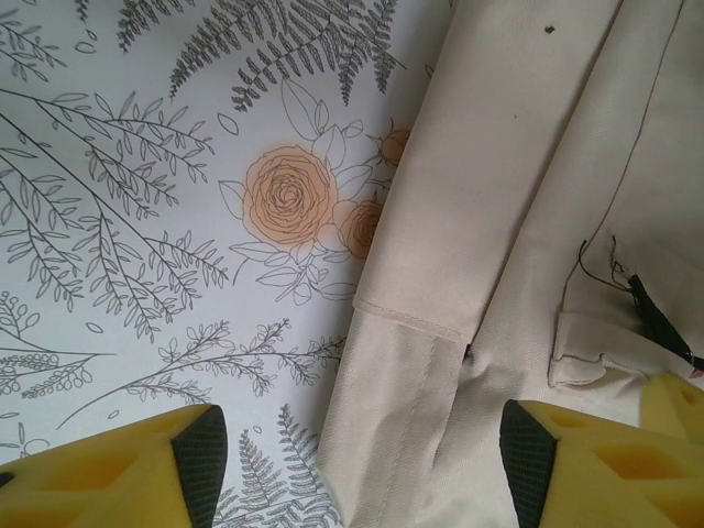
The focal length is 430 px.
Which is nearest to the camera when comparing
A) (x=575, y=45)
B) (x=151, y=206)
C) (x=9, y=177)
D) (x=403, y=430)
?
(x=9, y=177)

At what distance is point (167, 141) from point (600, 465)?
0.15 m

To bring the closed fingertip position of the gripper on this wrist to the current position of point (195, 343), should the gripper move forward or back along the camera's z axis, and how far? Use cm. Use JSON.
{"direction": "forward", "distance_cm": 7.0}

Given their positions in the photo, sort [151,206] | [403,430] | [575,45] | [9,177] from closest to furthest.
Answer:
[9,177], [151,206], [575,45], [403,430]

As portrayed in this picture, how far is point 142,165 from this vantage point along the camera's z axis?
0.14 meters

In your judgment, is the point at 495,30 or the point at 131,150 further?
the point at 495,30

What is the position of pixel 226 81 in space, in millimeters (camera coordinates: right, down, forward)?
(-46, -65, 151)

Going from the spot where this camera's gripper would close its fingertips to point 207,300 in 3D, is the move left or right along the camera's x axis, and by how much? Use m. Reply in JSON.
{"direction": "left", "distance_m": 0.058}

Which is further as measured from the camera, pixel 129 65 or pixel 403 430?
pixel 403 430

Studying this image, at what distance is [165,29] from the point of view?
0.451 ft

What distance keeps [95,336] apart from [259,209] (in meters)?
0.07

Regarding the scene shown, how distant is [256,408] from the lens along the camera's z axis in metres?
0.18

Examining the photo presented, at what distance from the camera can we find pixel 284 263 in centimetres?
17.7

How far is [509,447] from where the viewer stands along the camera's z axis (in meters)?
0.09

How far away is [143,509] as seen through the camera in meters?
0.06

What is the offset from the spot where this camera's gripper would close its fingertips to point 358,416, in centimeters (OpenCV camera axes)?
(-0.1, 3.3, 9.7)

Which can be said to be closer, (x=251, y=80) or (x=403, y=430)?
(x=251, y=80)

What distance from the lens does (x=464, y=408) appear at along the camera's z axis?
0.20 meters

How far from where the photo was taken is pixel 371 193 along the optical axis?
192 millimetres

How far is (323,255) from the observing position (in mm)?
186

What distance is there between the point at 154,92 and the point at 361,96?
0.08m

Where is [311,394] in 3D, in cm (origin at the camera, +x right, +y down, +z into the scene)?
(-2.0, 6.0, 19.8)

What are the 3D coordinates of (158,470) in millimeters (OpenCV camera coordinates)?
(-30, 32, 66)

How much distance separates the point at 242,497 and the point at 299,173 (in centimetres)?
14.4

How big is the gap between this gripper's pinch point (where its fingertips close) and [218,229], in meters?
0.10

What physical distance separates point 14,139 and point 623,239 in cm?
22.6

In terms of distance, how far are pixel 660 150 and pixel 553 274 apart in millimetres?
68
